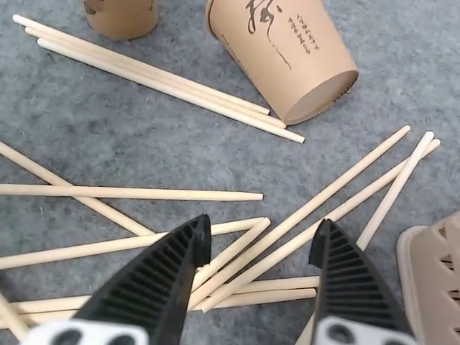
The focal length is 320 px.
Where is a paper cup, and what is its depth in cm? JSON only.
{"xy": [120, 19], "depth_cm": 22.7}
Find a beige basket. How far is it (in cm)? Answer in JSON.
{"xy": [428, 249], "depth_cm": 16.2}
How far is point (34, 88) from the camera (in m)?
0.218
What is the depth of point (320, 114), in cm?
22.4
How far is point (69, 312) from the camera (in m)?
0.155
